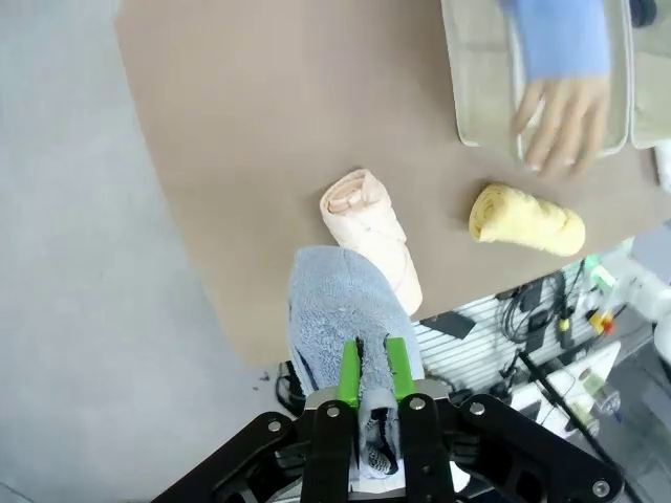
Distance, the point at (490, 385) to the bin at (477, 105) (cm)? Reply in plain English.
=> The vector from the point at (490, 385) to the bin at (477, 105) has a length of 91 cm.
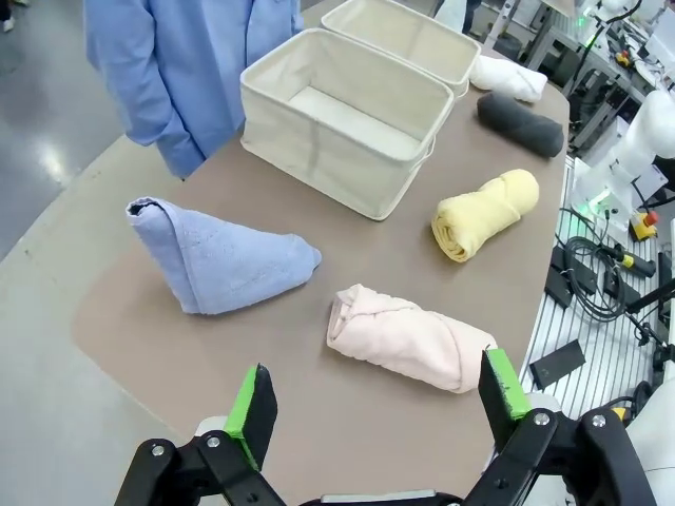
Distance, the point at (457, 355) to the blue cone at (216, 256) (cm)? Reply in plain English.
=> The vector from the point at (457, 355) to the blue cone at (216, 256) has a length of 30 cm.
